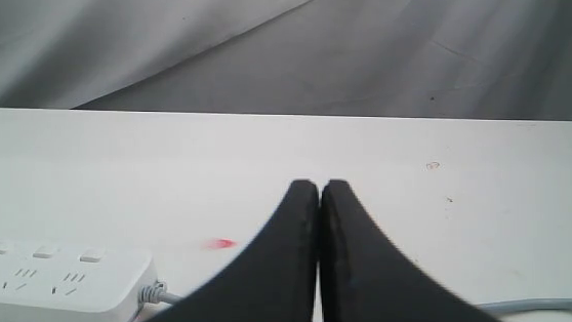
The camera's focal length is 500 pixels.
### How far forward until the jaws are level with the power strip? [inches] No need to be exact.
8

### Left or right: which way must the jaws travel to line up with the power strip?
left

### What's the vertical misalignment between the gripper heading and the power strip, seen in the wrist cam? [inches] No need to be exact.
8 down

